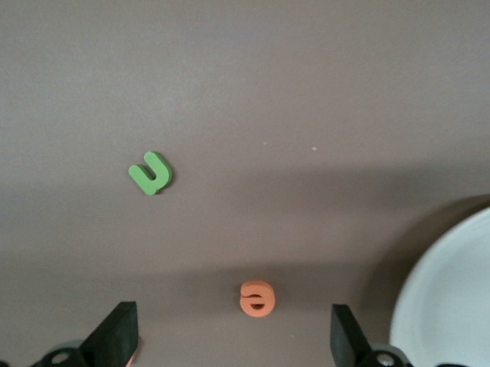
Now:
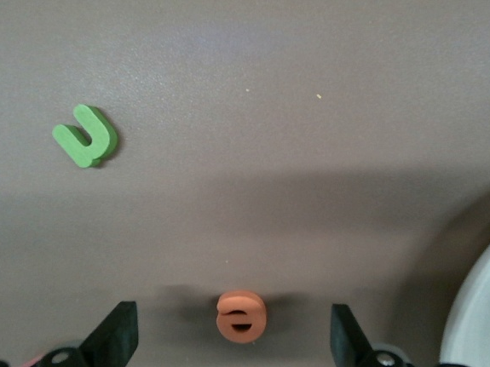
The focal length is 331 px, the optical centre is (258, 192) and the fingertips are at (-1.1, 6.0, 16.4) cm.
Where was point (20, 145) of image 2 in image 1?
[104, 178]
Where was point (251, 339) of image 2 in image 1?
[264, 314]
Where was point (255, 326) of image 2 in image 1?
[267, 305]
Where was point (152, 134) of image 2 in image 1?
[197, 170]
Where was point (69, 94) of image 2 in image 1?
[139, 143]
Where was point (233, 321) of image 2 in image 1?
[251, 302]
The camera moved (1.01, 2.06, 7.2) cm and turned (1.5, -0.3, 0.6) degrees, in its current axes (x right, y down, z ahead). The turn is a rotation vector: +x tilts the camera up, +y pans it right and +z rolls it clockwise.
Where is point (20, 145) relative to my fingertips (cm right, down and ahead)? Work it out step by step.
In image 1: (104, 178)
Lens distortion: small
Without the rotation = (104, 178) rotated by (-1.5, 0.3, -0.6) degrees = (106, 188)
Shift in x = 106 - 20 = 86 px
Pixels from centre = 106 - 258 = -152 px
Depth = (focal length × move right - pixels from centre × move ahead) / shift = (331 × 1.01 - (-152) × 7.2) / 86 = (334.31 - (-1094.4)) / 86 = 1428.71 / 86 = 16.6 cm
Right of the camera = (x - centre x) × depth / focal length = (20 - 258) × 16.6 / 331 = -11.9 cm
Down from the camera = (y - centre y) × depth / focal length = (145 - 192) × 16.6 / 331 = -2.4 cm
Offset = (right, down, depth) - fingertips = (-11.9, -2.4, 16.6) - (-1.1, 6.0, 16.4) = (-10.8, -8.4, 0.2) cm
Between the fingers? no
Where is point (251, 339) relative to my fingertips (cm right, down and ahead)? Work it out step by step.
In image 1: (264, 314)
Lens distortion: small
Without the rotation = (264, 314) rotated by (-1.5, 0.3, -0.6) degrees = (267, 324)
Shift in x = 267 - 251 = 16 px
Pixels from centre = 267 - 258 = 9 px
Depth = (focal length × move right - pixels from centre × move ahead) / shift = (331 × 1.01 - 9 × 7.2) / 16 = (334.31 - 64.8) / 16 = 269.51 / 16 = 16.8 cm
Right of the camera = (x - centre x) × depth / focal length = (251 - 258) × 16.8 / 331 = -0.4 cm
Down from the camera = (y - centre y) × depth / focal length = (339 - 192) × 16.8 / 331 = 7.5 cm
Offset = (right, down, depth) - fingertips = (-0.4, 7.5, 16.8) - (-1.1, 6.0, 16.4) = (0.7, 1.5, 0.4) cm
Between the fingers? maybe
